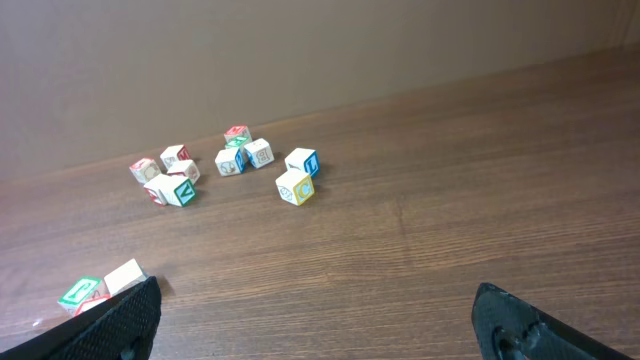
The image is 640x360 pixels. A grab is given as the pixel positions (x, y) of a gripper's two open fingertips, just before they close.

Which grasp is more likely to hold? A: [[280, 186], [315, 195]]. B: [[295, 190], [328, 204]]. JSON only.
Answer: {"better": "A", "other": "finger_hits_object"}

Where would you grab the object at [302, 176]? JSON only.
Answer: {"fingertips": [[274, 193], [320, 189]]}

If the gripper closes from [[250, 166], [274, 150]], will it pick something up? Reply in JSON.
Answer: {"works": true}

